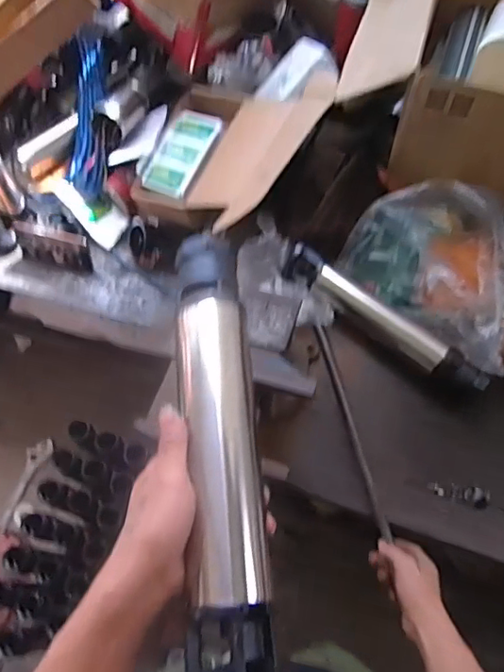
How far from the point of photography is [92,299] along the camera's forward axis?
109.7cm

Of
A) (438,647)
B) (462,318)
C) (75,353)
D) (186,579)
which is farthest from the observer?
(75,353)

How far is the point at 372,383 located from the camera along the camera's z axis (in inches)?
33.58

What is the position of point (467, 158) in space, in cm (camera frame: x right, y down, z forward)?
(32.1, -25.6, 83.6)

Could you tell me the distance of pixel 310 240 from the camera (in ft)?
3.060

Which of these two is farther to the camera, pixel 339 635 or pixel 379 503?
pixel 339 635

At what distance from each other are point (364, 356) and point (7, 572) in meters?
0.895

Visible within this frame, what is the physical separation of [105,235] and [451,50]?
2.369 ft

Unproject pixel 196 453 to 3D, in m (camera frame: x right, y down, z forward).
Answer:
(-0.043, 0.093, 0.395)

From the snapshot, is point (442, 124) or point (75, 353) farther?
point (75, 353)

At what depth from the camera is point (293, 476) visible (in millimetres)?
817

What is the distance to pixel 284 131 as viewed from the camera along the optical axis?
38.22 inches

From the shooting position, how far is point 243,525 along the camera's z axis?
0.370 metres

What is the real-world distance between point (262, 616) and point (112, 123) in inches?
41.11

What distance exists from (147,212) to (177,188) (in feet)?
0.253

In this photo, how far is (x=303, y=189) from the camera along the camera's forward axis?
92.2 centimetres

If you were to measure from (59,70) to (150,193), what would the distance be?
0.519 m

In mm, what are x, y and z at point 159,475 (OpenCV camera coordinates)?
(-65, 101, 363)

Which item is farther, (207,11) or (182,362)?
(207,11)

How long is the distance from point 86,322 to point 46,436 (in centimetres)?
41.9

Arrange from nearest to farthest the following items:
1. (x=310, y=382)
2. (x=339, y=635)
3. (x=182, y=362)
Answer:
(x=182, y=362), (x=310, y=382), (x=339, y=635)

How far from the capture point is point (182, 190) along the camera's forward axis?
3.412 ft

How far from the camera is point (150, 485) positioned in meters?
0.360
